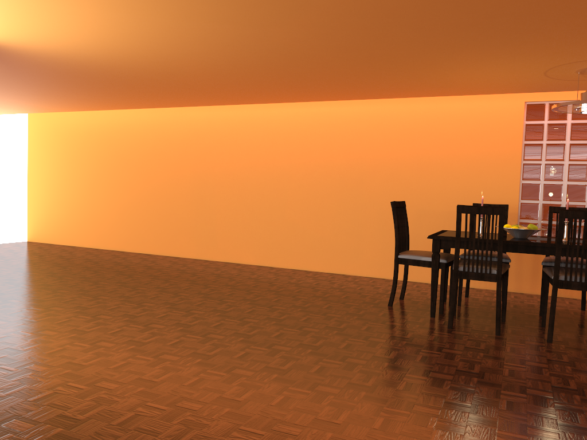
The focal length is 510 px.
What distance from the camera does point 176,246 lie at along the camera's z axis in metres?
6.14

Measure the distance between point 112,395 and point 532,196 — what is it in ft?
12.8

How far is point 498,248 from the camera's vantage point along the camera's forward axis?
10.4ft

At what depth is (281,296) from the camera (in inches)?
161

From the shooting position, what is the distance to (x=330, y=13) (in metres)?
2.45

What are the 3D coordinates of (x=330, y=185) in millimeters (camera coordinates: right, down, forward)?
(386, -356, 5306)

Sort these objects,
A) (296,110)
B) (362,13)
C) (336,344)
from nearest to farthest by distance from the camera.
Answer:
(362,13) → (336,344) → (296,110)

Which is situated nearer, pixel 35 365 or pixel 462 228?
pixel 35 365

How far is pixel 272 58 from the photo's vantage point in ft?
11.0

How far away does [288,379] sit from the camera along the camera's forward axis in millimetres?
2297

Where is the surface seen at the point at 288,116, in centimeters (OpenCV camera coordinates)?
(-6, -111, 547)

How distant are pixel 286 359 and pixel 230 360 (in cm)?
28

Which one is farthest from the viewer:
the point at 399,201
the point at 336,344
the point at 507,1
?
the point at 399,201

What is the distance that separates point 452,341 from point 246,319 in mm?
1288

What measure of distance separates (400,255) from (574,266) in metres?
1.22

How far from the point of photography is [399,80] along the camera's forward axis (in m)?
3.85

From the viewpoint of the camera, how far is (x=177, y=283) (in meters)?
4.48

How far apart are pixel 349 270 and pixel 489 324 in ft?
6.53

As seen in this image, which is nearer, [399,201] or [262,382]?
[262,382]

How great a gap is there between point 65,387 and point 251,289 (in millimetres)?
2283

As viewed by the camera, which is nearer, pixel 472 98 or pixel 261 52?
pixel 261 52

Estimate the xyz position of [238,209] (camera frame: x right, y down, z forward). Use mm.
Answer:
(-628, -120, 5770)

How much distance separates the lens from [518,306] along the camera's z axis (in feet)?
13.2
